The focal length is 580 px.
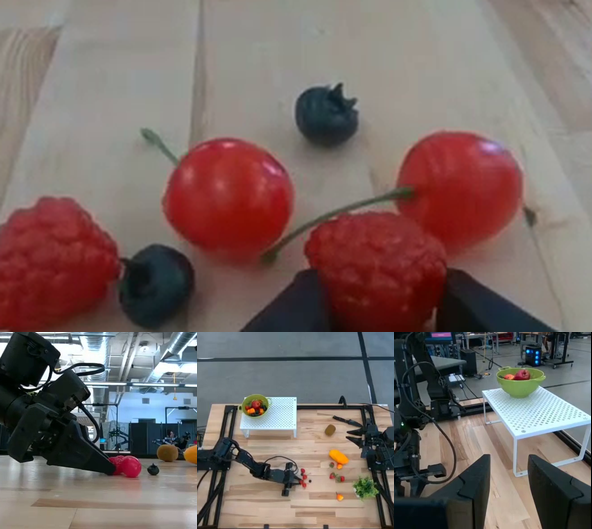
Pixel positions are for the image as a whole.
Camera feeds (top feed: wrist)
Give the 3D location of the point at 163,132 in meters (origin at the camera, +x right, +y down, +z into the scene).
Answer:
(-0.034, -0.008, 0.154)

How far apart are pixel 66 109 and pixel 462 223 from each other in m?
0.112

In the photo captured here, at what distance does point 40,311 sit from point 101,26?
0.111m

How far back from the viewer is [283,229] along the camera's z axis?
11.7 centimetres

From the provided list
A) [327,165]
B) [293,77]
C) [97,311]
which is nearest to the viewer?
[97,311]

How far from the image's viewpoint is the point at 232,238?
4.40 inches

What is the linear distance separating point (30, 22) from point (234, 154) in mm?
118

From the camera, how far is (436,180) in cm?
11.0

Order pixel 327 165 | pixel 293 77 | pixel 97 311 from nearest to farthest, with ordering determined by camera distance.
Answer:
pixel 97 311 < pixel 327 165 < pixel 293 77

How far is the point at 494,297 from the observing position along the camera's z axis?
0.293 ft

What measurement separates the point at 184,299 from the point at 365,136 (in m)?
0.063

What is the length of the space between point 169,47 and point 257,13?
0.031 meters

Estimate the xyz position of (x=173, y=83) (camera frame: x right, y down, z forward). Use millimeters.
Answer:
(-34, -23, 168)

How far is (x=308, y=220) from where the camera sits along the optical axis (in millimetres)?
130

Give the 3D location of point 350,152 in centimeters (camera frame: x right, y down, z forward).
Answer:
(1.4, -0.3, 14.4)

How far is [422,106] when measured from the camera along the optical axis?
154mm

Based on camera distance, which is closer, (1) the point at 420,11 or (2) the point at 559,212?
(2) the point at 559,212

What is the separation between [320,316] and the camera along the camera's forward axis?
0.084m

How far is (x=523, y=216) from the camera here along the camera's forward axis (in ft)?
0.413

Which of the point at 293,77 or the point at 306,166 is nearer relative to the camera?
the point at 306,166

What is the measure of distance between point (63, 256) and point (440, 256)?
0.222ft

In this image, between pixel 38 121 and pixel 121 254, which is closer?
pixel 121 254

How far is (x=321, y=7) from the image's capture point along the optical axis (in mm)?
191
